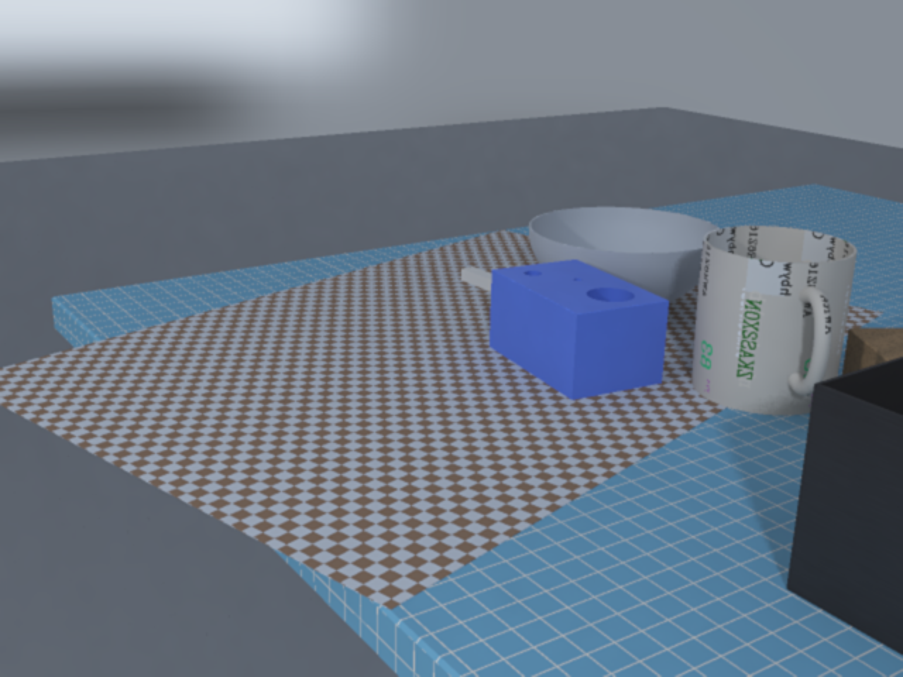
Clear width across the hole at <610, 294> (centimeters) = 3
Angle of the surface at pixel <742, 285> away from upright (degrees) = 0
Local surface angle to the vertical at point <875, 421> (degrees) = 0
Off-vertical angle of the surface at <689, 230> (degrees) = 12
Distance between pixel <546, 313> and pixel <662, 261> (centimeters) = 14
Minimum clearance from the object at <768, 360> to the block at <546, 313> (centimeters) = 2
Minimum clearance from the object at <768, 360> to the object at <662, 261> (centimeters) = 7
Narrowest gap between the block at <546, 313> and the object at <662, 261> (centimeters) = 1
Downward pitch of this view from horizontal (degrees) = 19
